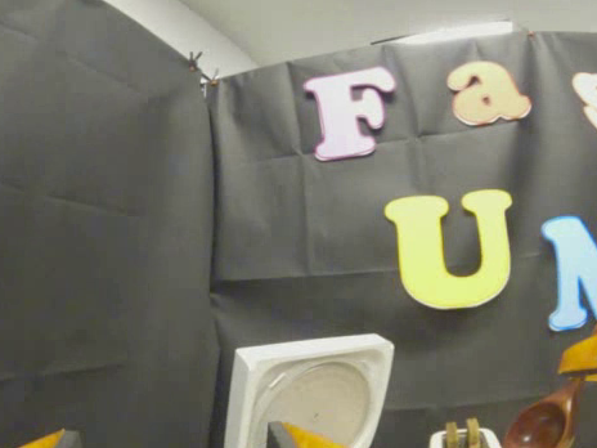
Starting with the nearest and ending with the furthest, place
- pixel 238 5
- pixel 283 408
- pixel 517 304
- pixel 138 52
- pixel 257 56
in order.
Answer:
pixel 283 408
pixel 517 304
pixel 138 52
pixel 238 5
pixel 257 56

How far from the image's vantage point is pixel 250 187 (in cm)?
126.6

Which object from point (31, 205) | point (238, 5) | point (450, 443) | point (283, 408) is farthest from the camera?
point (238, 5)

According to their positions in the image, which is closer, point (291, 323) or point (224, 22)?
point (291, 323)

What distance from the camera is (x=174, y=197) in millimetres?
1133

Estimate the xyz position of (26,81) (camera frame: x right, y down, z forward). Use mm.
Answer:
(-533, -356, 666)

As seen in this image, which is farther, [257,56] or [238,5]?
[257,56]

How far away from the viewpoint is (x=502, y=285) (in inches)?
38.10

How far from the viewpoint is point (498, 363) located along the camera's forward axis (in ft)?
3.01

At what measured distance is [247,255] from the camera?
1188mm

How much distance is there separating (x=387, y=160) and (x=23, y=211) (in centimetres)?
95.3

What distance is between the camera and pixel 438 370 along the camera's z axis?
95.5 centimetres

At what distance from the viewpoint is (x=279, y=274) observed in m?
1.14

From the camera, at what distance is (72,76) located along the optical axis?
2.637 feet

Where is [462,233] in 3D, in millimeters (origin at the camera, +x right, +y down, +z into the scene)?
(447, 21, 1044)

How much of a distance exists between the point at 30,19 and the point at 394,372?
130.9cm

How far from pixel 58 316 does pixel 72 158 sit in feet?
1.28

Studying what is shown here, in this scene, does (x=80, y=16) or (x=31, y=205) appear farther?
(x=80, y=16)

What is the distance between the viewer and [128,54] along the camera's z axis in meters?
1.02

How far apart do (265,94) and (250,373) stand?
1166 millimetres

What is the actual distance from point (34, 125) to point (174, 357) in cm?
75.6

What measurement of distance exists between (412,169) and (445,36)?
606mm

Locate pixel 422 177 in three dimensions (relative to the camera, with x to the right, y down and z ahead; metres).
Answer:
(0.358, -0.150, 1.123)
